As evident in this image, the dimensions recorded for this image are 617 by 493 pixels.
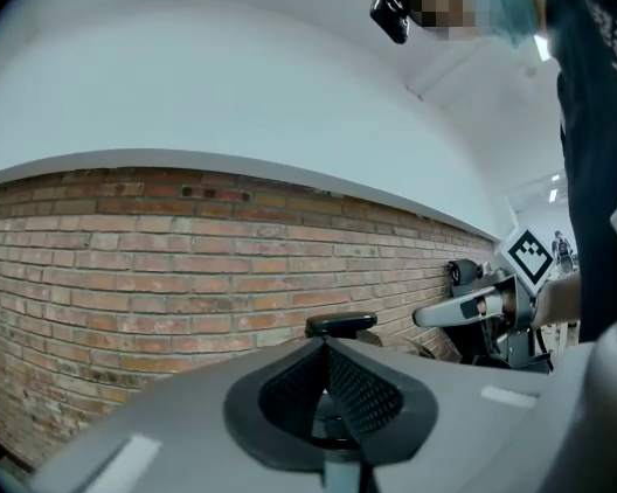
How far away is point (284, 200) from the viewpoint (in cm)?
62.9

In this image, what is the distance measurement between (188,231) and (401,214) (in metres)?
0.97

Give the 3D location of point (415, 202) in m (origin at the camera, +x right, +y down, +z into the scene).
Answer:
(0.507, -0.214, 0.744)

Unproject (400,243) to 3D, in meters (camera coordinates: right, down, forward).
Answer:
(0.469, -0.017, 0.832)

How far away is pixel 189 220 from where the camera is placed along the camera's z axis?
493mm

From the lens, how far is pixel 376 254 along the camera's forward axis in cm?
75.3

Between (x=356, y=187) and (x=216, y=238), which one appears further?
(x=356, y=187)

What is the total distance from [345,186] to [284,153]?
0.25 metres

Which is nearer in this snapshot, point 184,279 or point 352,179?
point 184,279

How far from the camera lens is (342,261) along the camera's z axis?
26.59 inches

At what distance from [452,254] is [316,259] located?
3.724ft

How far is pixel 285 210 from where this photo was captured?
62.3 cm

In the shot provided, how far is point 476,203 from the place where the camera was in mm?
1203

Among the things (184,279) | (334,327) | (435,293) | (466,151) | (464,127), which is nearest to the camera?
(334,327)

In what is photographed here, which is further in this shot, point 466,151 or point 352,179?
point 466,151

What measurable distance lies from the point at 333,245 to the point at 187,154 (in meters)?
0.56

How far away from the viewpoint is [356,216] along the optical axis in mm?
748

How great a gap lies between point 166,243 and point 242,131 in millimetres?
397

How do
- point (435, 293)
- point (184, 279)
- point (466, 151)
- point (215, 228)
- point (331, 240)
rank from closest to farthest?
point (184, 279)
point (215, 228)
point (331, 240)
point (435, 293)
point (466, 151)

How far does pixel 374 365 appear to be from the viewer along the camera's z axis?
0.232 ft

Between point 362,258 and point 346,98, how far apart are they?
30.15 inches

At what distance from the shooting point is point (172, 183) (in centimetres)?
48.5

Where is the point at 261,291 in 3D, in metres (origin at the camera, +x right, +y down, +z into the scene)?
(-0.149, 0.141, 0.536)
